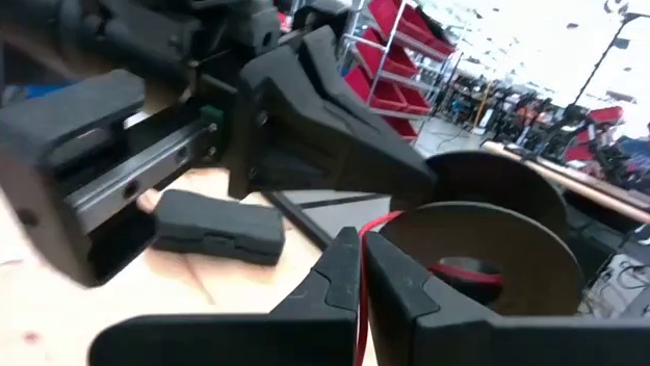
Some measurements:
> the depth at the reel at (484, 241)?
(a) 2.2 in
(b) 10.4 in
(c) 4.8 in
(c)
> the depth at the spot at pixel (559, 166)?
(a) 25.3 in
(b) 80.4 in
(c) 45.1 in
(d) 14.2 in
(b)
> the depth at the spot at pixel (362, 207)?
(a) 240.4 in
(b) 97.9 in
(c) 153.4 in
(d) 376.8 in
(b)
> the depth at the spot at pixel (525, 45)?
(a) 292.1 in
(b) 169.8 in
(b)
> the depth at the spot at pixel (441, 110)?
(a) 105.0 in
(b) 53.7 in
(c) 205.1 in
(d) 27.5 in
(c)
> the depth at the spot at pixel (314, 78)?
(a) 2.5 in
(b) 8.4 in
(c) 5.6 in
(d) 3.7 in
(c)
